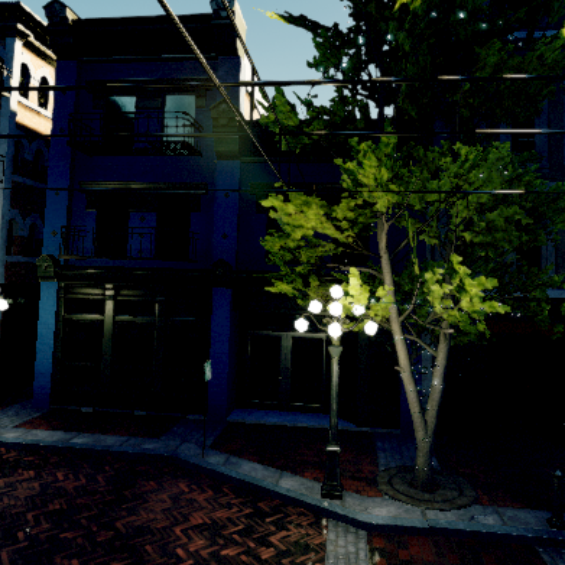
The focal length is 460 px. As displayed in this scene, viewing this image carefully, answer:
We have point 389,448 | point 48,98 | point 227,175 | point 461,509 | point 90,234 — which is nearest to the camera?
point 461,509

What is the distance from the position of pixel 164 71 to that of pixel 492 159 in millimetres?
9881

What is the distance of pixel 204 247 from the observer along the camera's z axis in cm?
1293

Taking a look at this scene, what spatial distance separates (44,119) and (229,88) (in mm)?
7282

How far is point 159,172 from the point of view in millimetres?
13104

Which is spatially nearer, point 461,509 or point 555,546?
point 555,546

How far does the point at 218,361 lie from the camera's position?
12.6m

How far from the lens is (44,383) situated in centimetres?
1327

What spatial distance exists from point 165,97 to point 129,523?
10.7m

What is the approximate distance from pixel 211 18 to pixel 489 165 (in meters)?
9.01

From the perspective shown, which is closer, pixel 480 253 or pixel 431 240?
pixel 480 253

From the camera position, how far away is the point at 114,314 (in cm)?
1325

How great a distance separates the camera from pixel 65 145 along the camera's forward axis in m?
13.2

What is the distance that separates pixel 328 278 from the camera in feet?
39.2

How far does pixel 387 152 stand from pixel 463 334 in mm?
4218

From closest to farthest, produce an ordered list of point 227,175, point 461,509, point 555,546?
point 555,546 < point 461,509 < point 227,175

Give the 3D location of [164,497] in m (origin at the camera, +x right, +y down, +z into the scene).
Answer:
(-2.10, 3.77, 8.64)

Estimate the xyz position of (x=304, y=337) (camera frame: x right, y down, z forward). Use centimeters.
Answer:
(62, 150, 1341)

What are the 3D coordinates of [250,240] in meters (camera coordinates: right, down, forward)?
(-0.88, -1.21, 12.74)

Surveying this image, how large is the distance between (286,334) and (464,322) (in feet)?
21.4

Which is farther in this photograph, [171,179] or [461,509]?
[171,179]

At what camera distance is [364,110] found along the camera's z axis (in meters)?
9.58

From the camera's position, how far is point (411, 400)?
8921 mm
